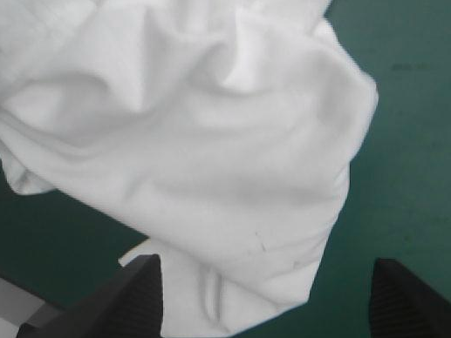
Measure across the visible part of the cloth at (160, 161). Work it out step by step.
Actual size ≈ 19.4 cm
Edges: (3, 161), (349, 161)
Size in pixels = 349 - 3 = 346 px
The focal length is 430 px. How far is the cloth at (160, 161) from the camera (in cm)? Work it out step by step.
Distance from the camera = focal length × actual size / size in pixels = 430 × 19.4 / 346 = 24.1 cm
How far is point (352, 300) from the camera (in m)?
0.256
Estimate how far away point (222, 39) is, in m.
0.219
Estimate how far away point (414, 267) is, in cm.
24.8
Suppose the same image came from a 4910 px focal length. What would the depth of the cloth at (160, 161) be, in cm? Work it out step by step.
Distance from the camera = focal length × actual size / size in pixels = 4910 × 19.4 / 346 = 275.3 cm
